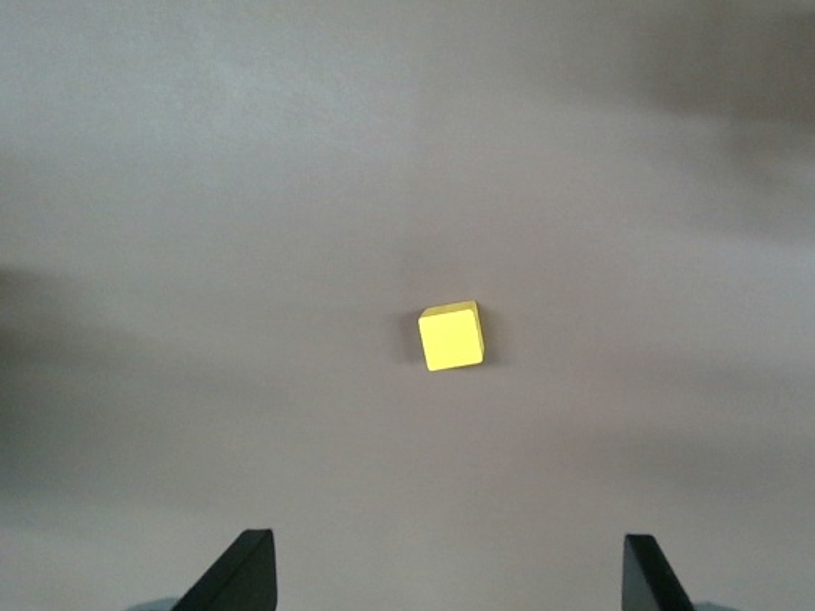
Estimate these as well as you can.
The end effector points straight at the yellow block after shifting 0.023 m left and 0.020 m up.
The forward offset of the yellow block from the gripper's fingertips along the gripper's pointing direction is 0.360 m.
